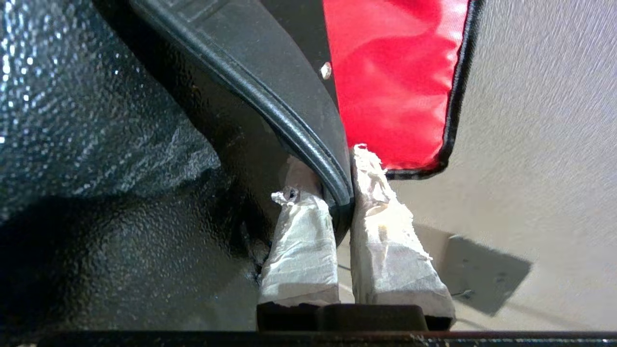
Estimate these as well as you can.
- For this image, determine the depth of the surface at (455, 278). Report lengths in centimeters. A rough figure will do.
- 44 cm
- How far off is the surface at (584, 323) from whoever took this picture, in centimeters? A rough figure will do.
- 37 cm
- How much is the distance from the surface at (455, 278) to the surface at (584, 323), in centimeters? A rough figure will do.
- 15 cm
